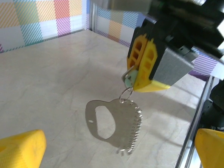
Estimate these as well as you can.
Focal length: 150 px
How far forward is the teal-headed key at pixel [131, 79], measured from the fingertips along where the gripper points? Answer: around 81 millimeters
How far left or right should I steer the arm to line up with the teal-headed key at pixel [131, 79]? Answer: right: 13 millimeters
